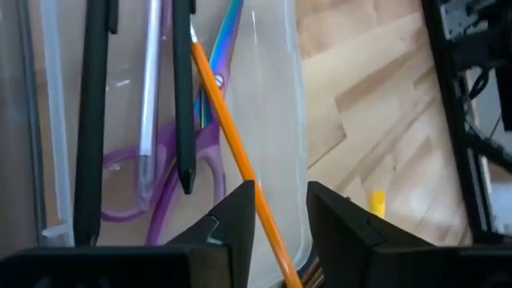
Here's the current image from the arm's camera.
Q1. How far does the hand have to reach forward to get level with the dark pen @ 102,15?
A1. Something like 1.7 inches.

Q2. Are my finger tips less than 2 inches off from the orange pencil @ 214,93? Return a boolean.
A2. false

Q3. How far should the hand move laterally to line up with the dark pen @ 102,15?
A3. My estimate is 3.4 inches to the left.

